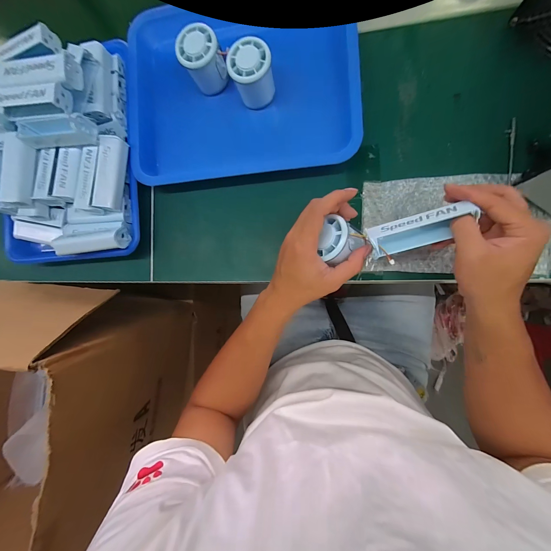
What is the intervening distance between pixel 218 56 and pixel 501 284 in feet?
1.415

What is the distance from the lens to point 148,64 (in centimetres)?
39.6

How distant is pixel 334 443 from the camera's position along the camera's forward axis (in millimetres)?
247

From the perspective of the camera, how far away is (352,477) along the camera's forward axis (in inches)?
8.50

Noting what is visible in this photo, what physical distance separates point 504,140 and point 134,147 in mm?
508

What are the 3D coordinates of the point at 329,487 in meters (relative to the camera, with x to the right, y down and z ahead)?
(0.044, 0.173, 0.207)

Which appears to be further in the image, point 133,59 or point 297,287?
point 133,59

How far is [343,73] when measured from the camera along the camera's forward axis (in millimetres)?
339

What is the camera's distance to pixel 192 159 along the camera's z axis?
436 mm

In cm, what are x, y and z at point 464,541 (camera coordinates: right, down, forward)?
(12.7, 17.9, 17.1)

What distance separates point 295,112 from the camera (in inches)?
16.45

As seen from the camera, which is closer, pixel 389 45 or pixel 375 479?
pixel 375 479

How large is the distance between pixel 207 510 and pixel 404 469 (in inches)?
6.63

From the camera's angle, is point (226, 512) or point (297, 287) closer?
point (226, 512)

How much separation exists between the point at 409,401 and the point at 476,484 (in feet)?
0.424

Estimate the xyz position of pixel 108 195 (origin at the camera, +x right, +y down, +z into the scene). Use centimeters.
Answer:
(-23.8, -11.4, 36.3)

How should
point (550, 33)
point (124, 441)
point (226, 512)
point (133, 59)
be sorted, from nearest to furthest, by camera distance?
point (226, 512)
point (550, 33)
point (133, 59)
point (124, 441)

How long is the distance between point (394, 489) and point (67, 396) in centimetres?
37.3

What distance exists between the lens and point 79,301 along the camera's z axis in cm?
43.4

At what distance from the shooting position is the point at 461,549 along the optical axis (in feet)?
0.548

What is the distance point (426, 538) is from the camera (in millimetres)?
173

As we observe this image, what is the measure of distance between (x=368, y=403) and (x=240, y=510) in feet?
0.560

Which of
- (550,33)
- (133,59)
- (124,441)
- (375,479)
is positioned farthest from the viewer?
(124,441)
